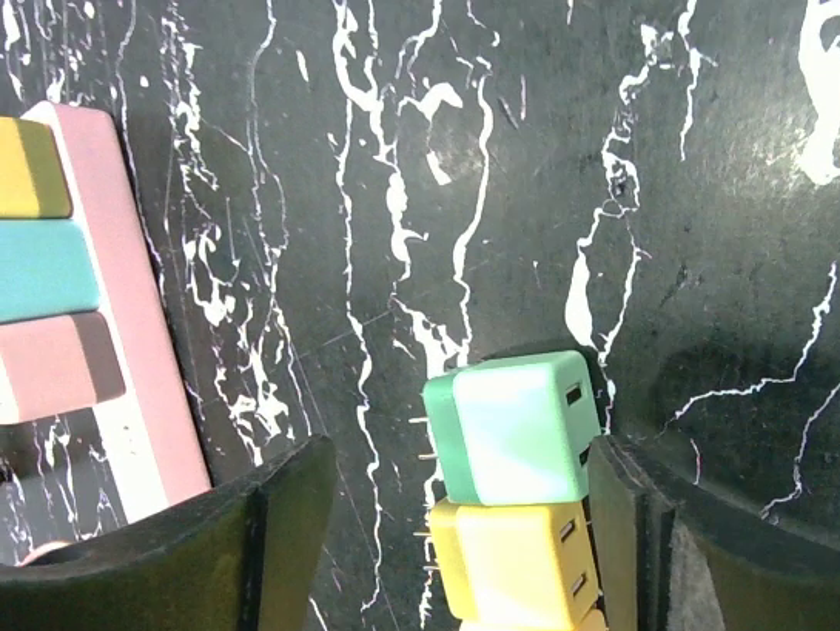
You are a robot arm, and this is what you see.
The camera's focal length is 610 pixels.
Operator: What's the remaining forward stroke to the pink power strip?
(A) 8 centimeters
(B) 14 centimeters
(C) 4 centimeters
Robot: (A) 8 centimeters
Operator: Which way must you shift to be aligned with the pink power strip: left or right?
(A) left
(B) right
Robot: (A) left
